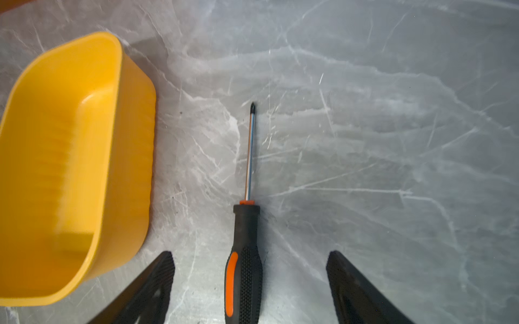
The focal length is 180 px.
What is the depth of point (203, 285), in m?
0.174
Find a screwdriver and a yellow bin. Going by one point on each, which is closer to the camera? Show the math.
Screwdriver: pixel (244, 269), depth ≈ 14.7 cm
Yellow bin: pixel (78, 124), depth ≈ 26.3 cm
Comparison: 14.7 < 26.3
Closer to the camera: screwdriver
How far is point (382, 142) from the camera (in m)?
0.167
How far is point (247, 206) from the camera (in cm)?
16.3
